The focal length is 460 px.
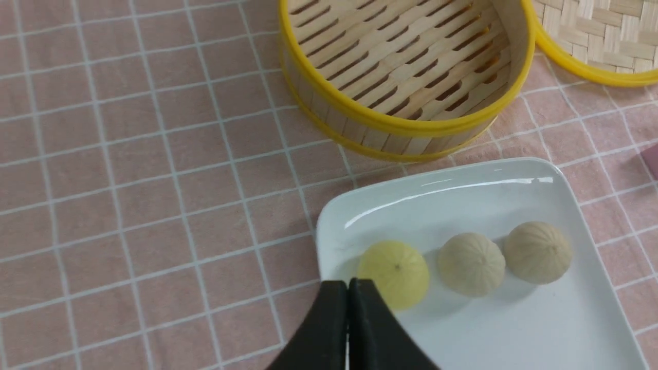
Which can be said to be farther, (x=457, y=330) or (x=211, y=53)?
(x=211, y=53)

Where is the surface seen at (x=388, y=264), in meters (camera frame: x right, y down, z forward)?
(0.042, 0.054, 0.343)

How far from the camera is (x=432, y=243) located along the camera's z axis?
39.1 cm

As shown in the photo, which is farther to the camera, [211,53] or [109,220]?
[211,53]

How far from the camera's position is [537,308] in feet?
1.26

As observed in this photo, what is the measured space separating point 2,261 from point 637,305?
20.29 inches

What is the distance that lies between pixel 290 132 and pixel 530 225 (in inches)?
8.44

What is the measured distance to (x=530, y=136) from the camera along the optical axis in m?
0.44

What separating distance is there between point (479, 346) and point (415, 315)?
5.6 cm

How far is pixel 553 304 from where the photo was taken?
38.8 cm

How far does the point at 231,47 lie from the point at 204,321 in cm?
24.3

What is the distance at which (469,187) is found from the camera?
1.342 feet

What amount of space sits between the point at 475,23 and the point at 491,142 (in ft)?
0.37

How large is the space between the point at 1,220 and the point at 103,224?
0.07 meters

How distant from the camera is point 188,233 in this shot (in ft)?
1.22

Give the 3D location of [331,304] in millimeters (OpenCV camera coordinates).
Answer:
(0, 24, 98)

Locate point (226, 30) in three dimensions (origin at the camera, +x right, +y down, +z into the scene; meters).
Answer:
(-0.097, -0.149, 0.432)

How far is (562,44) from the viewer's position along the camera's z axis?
477mm

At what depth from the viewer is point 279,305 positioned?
0.36m

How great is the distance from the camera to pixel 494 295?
1.258 ft
